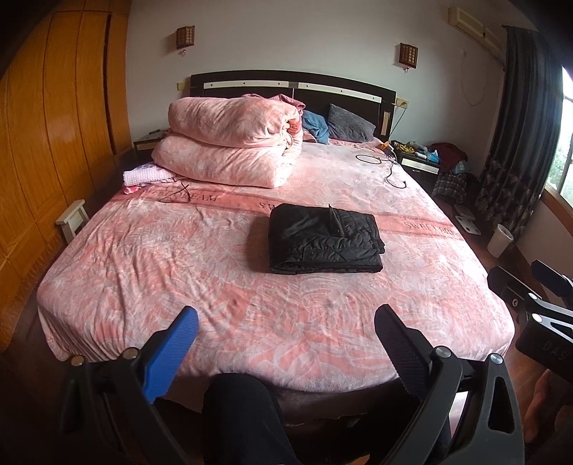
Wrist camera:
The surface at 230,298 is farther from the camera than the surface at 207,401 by 0.190 metres.
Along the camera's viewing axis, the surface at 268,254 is 0.626 metres out.
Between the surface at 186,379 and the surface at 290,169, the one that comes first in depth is the surface at 186,379.
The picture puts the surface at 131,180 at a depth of 0.832 metres.
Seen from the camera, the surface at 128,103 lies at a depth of 1.620 metres.
